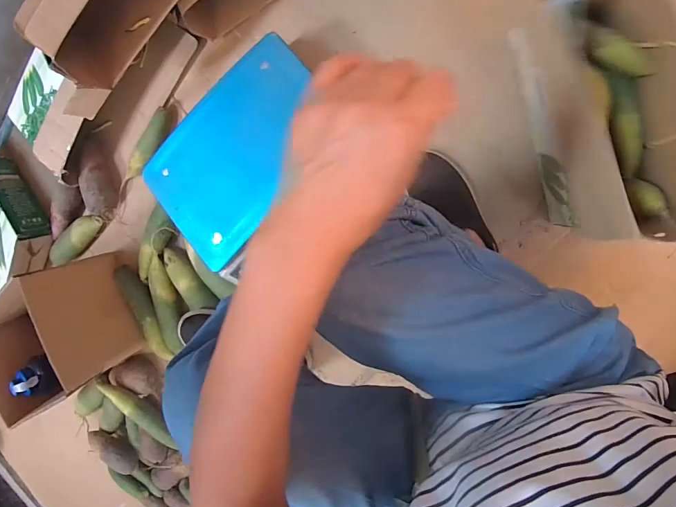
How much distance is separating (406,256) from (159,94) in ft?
2.31

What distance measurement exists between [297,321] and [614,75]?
578mm

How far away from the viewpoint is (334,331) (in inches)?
11.90

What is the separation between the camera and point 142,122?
2.582ft

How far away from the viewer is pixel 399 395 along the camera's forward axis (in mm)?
460

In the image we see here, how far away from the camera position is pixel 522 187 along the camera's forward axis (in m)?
0.66

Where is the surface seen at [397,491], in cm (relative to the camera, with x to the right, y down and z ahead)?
(4.3, 22.8, 36.2)

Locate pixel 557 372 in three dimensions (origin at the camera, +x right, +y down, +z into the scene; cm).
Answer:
(19.3, 11.2, 34.0)

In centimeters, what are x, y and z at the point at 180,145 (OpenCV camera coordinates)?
(-27.4, -17.2, 66.8)

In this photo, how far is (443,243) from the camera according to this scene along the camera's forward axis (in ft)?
1.06

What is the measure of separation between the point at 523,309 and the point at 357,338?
0.485ft

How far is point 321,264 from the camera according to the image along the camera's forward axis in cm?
22.1

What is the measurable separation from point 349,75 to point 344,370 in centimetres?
65.3

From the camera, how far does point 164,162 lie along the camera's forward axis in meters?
0.68

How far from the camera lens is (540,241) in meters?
0.67

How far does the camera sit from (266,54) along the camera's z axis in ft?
2.04
